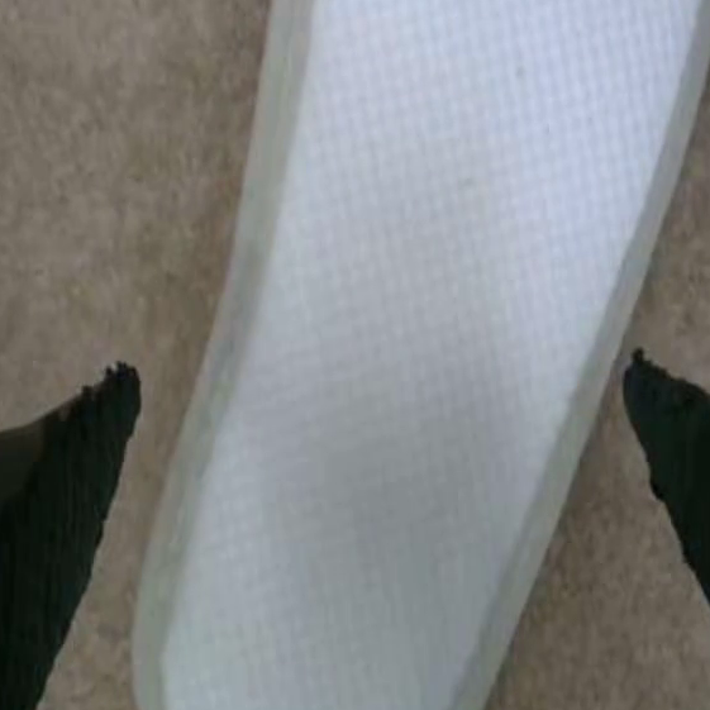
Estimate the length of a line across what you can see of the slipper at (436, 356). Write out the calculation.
Real size ~ 9.2 cm
Edge pixels: (219, 309), (602, 393)
Apparent size = sqrt((602 - 219)**2 + (393 - 309)**2) = 392 px
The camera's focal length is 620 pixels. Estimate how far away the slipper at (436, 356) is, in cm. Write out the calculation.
Distance from the camera = focal length * real size / apparent size = 620 * 9.2 / 392 = 14.6 cm
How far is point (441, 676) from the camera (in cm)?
14.0
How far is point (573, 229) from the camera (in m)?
0.141
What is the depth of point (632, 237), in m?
0.145
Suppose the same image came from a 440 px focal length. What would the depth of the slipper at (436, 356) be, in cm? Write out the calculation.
Distance from the camera = focal length * real size / apparent size = 440 * 9.2 / 392 = 10.3 cm
